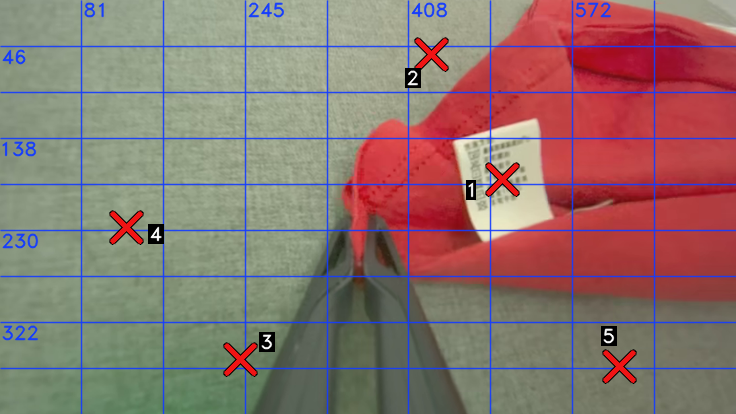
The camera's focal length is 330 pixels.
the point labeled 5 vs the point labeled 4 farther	the point labeled 5
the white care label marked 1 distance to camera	0.096 meters
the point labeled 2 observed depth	0.143 meters
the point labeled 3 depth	0.078 meters
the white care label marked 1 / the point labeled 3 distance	0.084 meters
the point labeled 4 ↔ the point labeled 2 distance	0.131 meters
